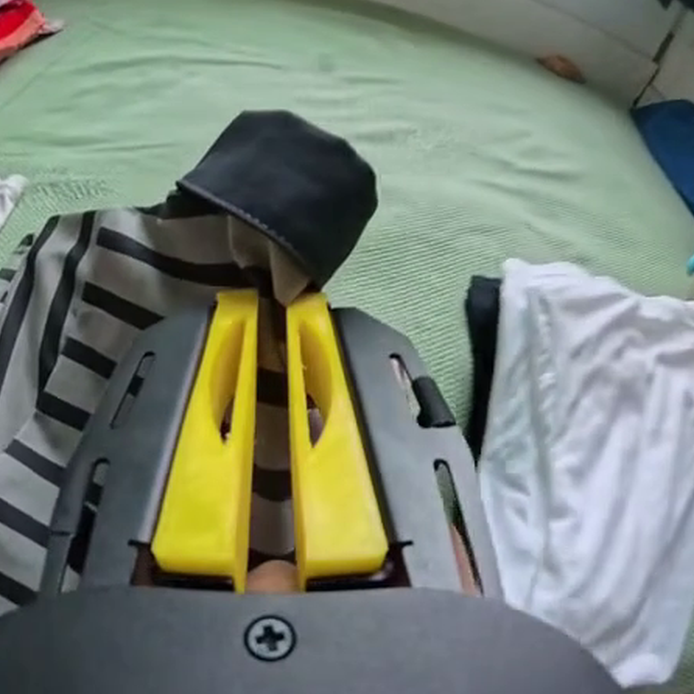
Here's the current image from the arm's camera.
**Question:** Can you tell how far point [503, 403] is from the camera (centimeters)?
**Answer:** 31.8 centimeters or so.

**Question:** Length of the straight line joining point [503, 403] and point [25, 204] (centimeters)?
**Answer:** ~55.3 centimeters

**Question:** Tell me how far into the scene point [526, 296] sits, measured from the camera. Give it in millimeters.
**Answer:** Depth: 340 millimeters.

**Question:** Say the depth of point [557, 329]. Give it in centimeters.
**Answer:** It's 32.1 centimeters away.

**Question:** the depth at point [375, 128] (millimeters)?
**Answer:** Its depth is about 672 millimeters.

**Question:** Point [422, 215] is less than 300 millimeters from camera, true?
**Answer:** no

